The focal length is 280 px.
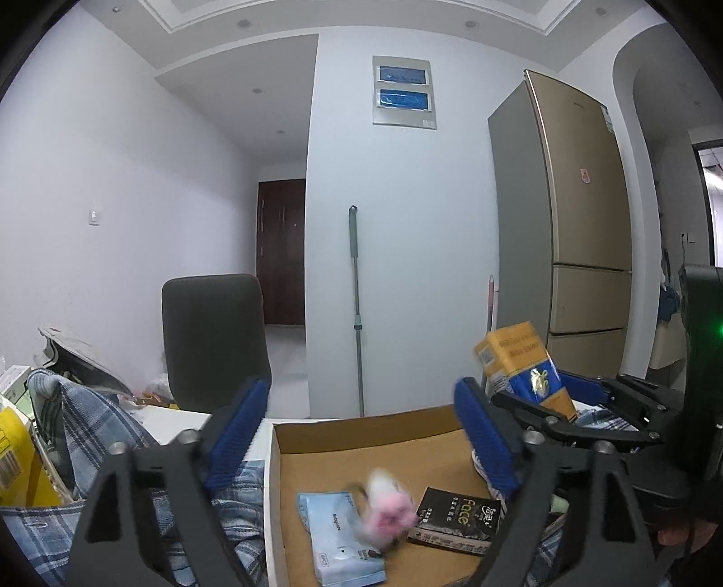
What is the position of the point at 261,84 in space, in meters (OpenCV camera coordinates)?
(-0.818, -1.804, 1.629)

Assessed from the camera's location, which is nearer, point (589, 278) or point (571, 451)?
point (571, 451)

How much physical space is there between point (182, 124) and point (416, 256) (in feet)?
7.39

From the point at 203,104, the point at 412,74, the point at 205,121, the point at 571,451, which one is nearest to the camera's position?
the point at 571,451

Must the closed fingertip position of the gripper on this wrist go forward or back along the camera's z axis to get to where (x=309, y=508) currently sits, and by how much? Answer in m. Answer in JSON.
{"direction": "forward", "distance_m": 0.021}

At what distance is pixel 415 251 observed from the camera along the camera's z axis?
126.9cm

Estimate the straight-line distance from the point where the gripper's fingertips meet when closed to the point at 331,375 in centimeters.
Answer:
126.3

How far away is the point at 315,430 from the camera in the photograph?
0.25 meters

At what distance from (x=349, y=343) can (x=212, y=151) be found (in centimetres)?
249.4

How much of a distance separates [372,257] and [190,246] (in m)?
1.85

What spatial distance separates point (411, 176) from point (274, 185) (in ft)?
10.38

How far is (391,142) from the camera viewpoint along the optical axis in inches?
46.97

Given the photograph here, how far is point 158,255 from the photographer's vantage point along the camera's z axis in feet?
5.54

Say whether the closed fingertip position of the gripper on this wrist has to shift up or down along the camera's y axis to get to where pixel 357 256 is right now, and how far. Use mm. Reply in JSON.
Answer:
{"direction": "up", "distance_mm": 258}

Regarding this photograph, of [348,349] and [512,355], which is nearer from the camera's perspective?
[512,355]

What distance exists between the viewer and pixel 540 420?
0.371 feet

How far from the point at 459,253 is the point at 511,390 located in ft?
4.01

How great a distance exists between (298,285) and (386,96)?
3059 mm

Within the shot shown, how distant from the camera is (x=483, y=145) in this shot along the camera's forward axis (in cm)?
118.5

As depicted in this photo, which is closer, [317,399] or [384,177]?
[384,177]

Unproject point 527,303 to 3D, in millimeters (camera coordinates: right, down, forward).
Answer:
(686, -5, 1006)

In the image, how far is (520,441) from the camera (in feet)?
0.24

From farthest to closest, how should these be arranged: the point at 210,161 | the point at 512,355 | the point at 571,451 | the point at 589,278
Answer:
the point at 210,161, the point at 589,278, the point at 512,355, the point at 571,451

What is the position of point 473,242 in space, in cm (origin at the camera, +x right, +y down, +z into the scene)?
(54.9, -30.7, 126.2)

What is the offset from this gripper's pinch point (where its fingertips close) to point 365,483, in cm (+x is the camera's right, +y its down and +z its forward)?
(0.4, 12.5, 8.0)

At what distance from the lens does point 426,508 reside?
0.16m

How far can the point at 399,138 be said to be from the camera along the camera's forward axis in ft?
3.90
